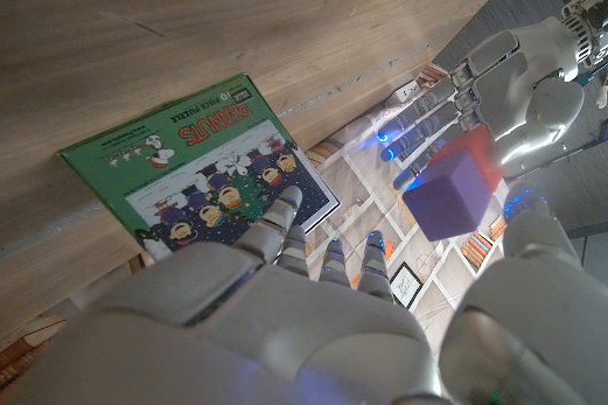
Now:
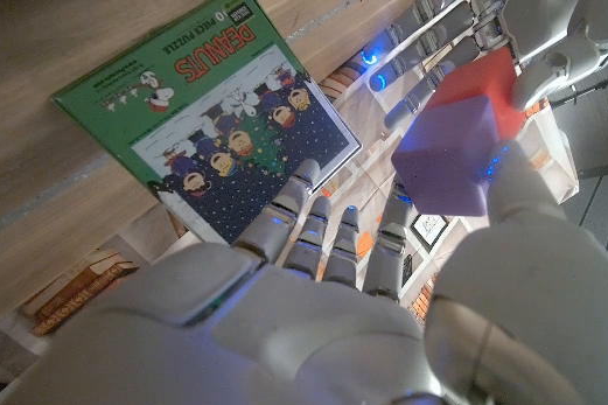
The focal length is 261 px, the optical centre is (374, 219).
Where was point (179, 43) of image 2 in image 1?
[185, 115]
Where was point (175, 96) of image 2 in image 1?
[175, 156]
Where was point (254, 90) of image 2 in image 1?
[247, 154]
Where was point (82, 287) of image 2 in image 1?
[8, 363]
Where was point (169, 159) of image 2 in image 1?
[160, 209]
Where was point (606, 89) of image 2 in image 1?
[549, 168]
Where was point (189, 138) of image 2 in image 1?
[182, 191]
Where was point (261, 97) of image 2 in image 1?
[253, 160]
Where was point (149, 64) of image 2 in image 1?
[156, 130]
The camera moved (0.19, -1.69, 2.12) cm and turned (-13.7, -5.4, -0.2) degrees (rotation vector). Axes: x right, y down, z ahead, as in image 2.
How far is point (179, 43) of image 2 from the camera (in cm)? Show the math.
In image 1: (185, 115)
Lens distortion: small, but non-square pixels can throw off triangulation
Depth ≈ 19.2 cm
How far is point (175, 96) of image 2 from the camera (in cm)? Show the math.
In image 1: (175, 156)
Lens distortion: small, but non-square pixels can throw off triangulation
Depth ≈ 19.3 cm
